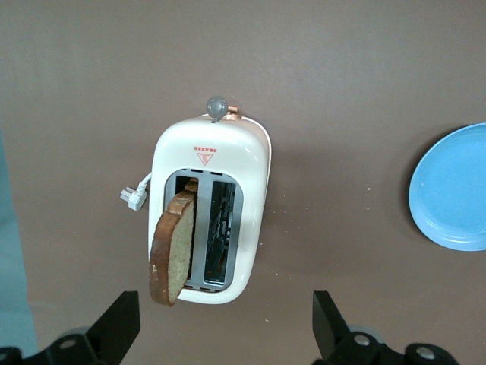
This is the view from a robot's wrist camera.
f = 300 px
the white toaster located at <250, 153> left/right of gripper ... Right
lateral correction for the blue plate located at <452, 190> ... Right
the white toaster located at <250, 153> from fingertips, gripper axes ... Right 1.6 centimetres, up 8.3 centimetres, forward 15.5 centimetres
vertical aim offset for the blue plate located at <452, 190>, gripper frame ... Up 2.9 centimetres
